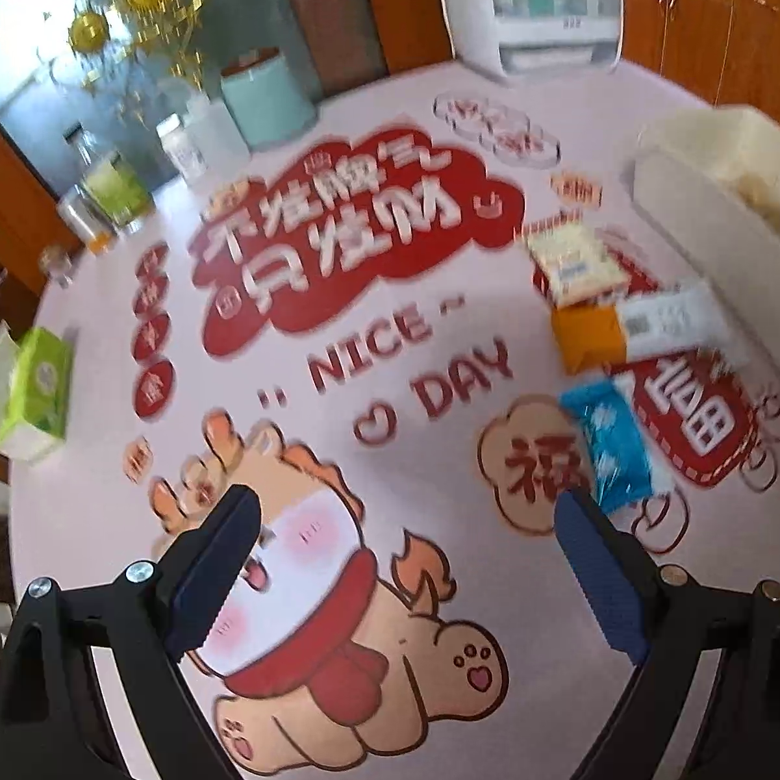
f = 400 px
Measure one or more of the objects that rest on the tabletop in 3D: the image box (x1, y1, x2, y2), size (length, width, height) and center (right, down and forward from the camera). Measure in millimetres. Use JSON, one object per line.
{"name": "blue snack packet", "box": [560, 376, 662, 514], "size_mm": [74, 39, 22], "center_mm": [124, 31, 199]}

